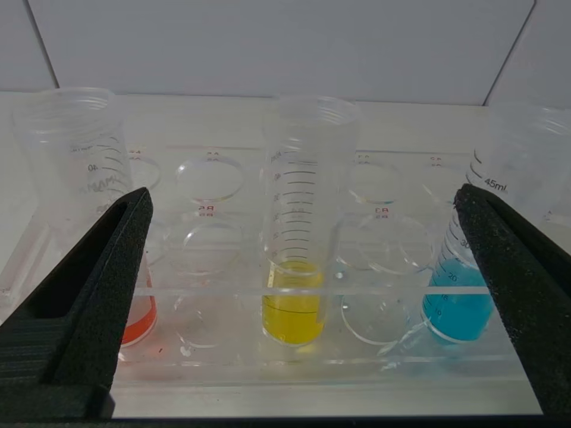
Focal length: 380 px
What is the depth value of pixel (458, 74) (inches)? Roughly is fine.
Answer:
approximately 14 inches
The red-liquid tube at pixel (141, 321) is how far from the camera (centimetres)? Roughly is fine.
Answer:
approximately 16 centimetres
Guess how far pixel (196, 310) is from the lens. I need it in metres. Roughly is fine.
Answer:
approximately 0.20 metres
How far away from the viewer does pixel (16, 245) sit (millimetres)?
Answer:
approximately 226 millimetres
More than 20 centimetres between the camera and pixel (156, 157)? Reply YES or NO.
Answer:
YES
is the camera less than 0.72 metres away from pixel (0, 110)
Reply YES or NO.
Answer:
YES
